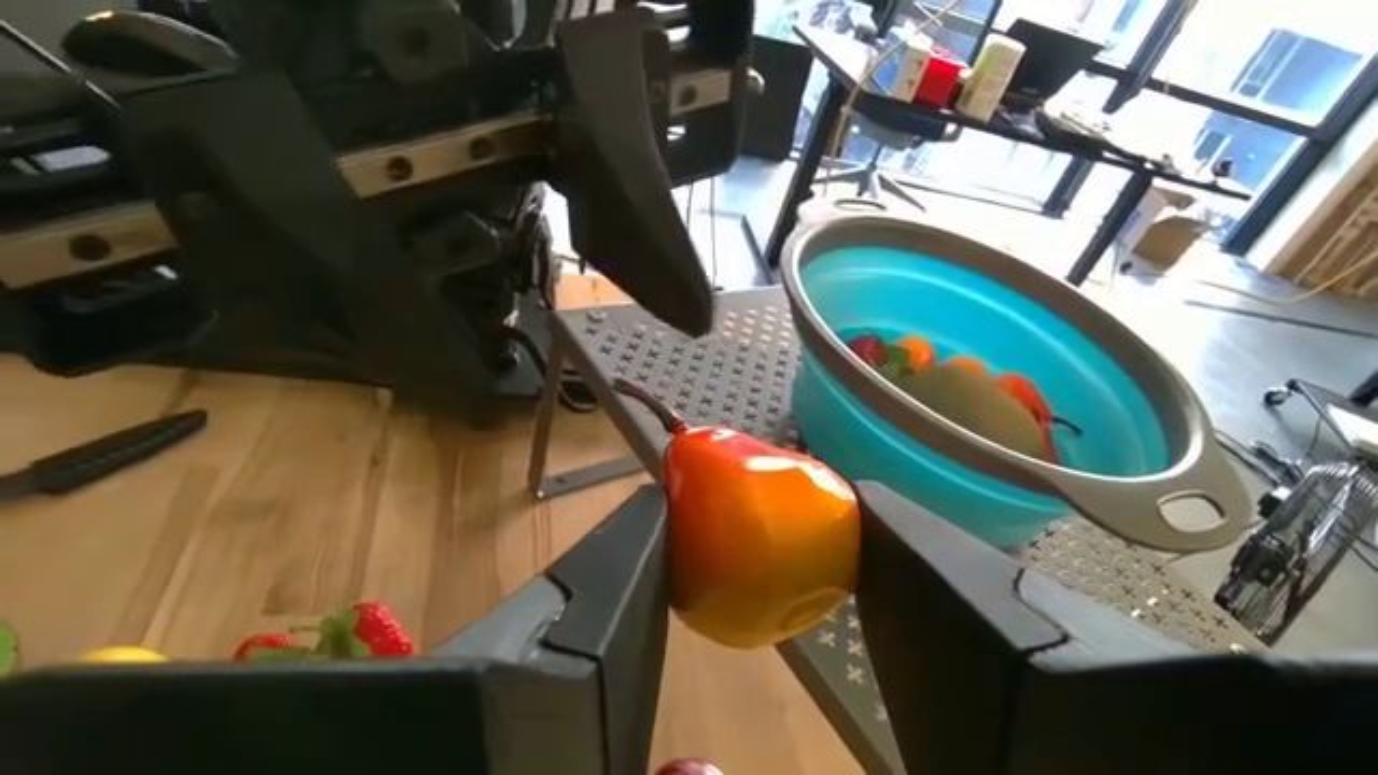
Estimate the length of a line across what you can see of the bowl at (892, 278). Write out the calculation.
Actual size ≈ 18.3 cm
Edge pixels: (792, 303), (1249, 514)
Size in the image = √((1249 - 792)² + (514 - 303)²) = 503 px
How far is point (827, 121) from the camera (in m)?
2.29
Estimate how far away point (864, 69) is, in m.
2.09
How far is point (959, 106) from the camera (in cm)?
204.6
